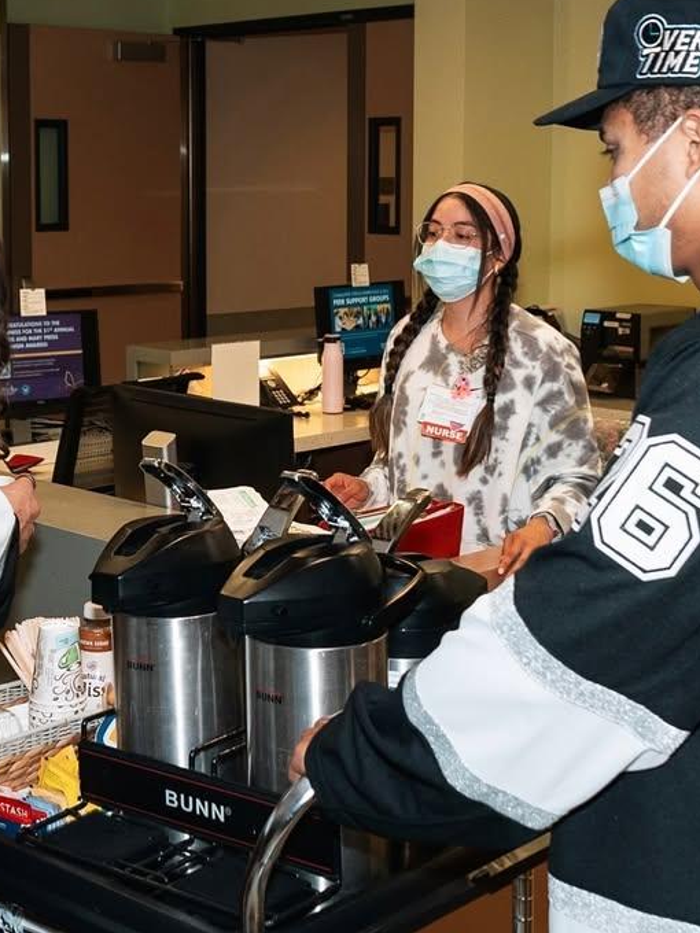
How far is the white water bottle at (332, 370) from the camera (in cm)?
607.0
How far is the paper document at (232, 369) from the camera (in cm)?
551.2
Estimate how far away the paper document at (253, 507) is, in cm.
258.4
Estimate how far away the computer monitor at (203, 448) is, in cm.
349.0
